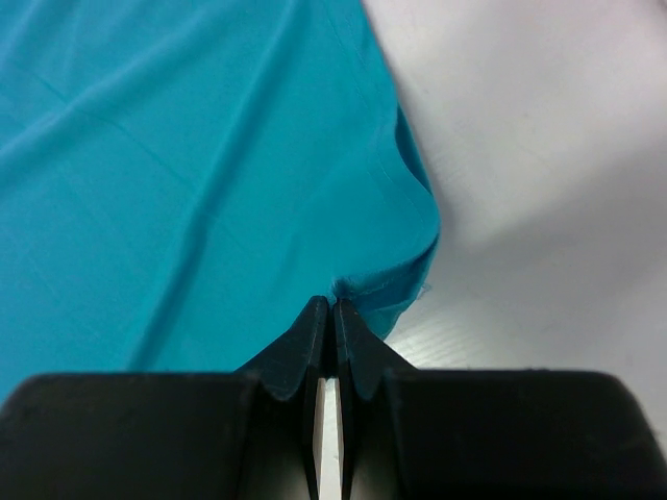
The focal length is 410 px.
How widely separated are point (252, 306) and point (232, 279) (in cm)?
2.1

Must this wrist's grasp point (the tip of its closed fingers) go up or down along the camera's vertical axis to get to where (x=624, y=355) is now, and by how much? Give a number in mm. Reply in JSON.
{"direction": "down", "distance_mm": 32}

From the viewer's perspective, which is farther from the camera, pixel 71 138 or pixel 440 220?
pixel 71 138

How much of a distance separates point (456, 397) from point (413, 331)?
0.646 feet

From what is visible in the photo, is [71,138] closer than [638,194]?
No

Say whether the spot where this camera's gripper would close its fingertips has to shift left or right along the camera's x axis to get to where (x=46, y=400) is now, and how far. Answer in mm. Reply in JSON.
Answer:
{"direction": "left", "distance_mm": 20}

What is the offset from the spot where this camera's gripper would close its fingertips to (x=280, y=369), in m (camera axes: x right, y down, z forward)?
(-0.007, 0.005, -0.068)

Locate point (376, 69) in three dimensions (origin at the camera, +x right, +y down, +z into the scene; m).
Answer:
(0.024, -0.093, 0.212)

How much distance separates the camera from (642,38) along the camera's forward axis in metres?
0.178

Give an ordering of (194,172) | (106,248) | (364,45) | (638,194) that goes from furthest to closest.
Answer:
(106,248)
(194,172)
(364,45)
(638,194)

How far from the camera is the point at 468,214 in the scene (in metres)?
0.207

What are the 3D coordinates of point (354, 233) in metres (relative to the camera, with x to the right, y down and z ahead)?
(0.013, -0.008, 0.224)

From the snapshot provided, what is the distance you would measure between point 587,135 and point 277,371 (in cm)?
18.4

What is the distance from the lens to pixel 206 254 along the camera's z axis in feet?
0.831

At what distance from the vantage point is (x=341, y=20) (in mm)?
215

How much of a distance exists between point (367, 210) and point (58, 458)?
0.199m

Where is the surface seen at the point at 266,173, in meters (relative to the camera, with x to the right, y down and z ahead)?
(-0.037, -0.043, 0.236)

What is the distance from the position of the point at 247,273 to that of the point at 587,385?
22.7cm

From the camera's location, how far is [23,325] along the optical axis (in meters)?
0.307

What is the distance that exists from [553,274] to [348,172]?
11.5 cm

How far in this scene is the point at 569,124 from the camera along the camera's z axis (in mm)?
189

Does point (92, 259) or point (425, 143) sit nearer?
point (425, 143)

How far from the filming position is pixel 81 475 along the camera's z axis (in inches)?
1.12

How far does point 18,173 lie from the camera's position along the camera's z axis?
0.954ft

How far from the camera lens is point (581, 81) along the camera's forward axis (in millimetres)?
186

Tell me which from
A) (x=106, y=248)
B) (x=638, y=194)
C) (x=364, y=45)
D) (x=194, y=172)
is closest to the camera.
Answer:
(x=638, y=194)

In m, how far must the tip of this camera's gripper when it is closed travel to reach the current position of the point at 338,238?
0.082
